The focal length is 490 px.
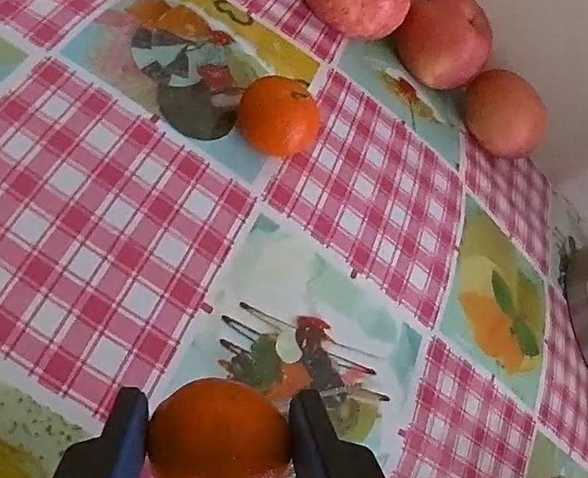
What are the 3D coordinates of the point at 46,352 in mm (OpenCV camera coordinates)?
(-85, 39, 152)

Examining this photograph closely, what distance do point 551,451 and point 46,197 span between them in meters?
0.35

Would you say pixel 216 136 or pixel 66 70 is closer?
pixel 66 70

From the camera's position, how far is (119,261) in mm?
180

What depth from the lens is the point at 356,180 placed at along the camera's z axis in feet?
0.88

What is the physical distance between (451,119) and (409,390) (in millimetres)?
223

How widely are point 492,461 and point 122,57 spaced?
300mm

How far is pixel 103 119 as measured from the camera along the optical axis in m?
0.20

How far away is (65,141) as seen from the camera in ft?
0.60

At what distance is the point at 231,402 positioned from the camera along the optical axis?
0.10 m

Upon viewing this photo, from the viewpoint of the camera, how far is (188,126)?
22.1 centimetres

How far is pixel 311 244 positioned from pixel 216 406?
0.14 meters

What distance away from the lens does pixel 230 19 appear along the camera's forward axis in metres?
0.27

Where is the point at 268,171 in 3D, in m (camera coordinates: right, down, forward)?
(-0.012, -0.033, 0.237)

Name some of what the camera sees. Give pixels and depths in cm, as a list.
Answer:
- orange tangerine [221, 447]: 9.8 cm

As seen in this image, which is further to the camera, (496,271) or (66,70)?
(496,271)

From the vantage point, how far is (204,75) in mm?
237

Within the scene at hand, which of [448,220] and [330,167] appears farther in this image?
[448,220]
